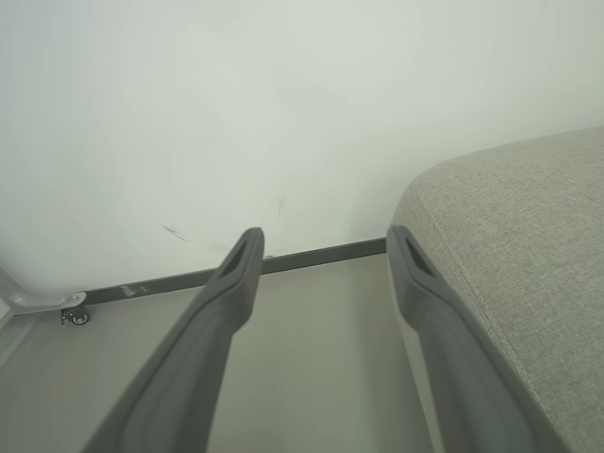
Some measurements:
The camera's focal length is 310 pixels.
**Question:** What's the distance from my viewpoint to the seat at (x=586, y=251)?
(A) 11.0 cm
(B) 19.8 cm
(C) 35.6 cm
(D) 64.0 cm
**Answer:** B

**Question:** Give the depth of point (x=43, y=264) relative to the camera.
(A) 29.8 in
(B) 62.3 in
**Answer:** A

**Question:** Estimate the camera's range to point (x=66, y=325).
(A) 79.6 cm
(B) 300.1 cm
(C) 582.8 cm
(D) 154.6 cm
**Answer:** A

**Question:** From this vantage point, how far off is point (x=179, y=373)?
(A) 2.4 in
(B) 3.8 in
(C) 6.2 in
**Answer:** A

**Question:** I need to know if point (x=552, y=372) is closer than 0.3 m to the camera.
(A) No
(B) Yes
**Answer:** B

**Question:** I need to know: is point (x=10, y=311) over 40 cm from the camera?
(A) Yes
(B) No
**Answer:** A

